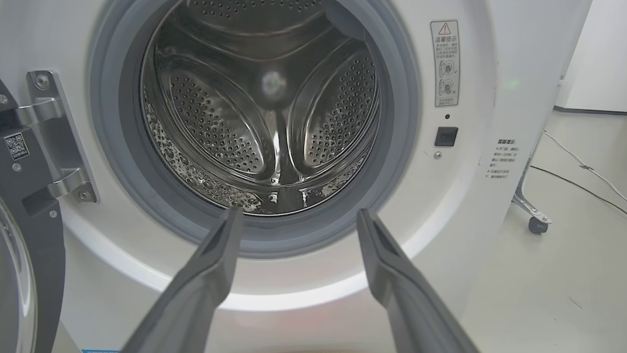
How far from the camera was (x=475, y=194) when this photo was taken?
0.330 metres

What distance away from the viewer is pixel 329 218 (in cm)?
35.1

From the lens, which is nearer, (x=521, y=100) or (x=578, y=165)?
(x=521, y=100)

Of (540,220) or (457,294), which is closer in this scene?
(457,294)

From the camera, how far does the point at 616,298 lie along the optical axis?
0.701 m

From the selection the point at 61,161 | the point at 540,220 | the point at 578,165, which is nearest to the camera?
the point at 61,161

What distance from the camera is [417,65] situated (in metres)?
0.278

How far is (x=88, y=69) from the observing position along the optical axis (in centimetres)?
25.6

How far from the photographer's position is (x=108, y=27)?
0.244 metres

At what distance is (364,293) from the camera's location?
391 mm

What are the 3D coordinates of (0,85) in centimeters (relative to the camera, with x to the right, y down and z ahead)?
(-25.5, -7.5, 21.3)

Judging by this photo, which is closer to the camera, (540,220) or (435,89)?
(435,89)

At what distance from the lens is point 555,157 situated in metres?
1.608

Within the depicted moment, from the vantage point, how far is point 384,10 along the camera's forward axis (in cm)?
25.1

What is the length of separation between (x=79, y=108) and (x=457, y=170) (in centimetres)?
39.4

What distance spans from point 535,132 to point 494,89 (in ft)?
0.253

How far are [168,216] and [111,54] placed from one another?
0.174 m

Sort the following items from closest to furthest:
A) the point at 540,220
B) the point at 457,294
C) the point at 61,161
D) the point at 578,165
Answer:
1. the point at 61,161
2. the point at 457,294
3. the point at 540,220
4. the point at 578,165

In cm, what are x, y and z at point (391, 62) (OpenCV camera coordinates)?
(7.2, -10.6, 26.9)

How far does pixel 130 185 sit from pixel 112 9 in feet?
0.555

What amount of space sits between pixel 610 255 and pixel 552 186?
19.52 inches

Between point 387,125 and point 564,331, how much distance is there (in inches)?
27.96

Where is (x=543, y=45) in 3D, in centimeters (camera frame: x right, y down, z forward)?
(21.2, -12.0, 26.3)
